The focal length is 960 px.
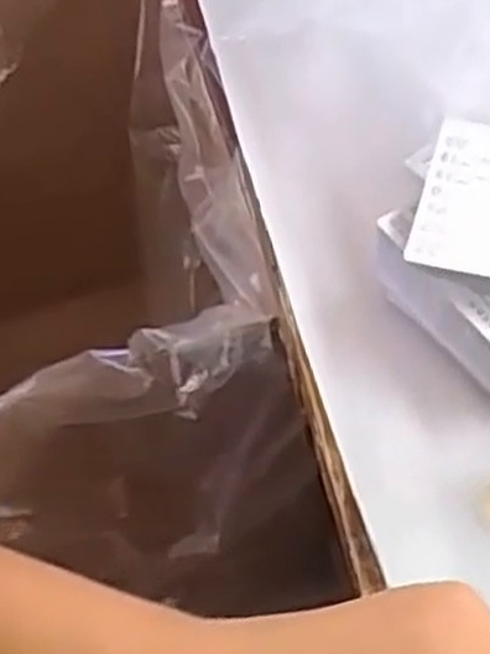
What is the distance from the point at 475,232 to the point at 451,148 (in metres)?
0.05

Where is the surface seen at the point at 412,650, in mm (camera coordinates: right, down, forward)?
(38, 73, 218)

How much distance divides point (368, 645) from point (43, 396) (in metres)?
0.48

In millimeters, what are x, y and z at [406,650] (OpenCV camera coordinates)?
(37, 74, 219)

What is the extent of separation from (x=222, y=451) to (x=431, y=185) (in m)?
0.36

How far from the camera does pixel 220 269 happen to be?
2.630 ft

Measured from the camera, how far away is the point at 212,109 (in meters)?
0.84

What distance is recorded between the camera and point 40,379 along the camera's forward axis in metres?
0.68

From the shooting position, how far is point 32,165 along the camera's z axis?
40.36 inches

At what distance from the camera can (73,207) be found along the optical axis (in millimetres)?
1036

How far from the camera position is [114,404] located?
686mm

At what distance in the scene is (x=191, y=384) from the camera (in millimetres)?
673

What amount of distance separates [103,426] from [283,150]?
0.925 feet

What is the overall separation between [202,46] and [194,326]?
11.83 inches

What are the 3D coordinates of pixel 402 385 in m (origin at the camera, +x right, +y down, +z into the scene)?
(0.079, 0.029, 0.479)

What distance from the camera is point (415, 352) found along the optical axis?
486mm

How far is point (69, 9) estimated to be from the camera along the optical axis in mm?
996
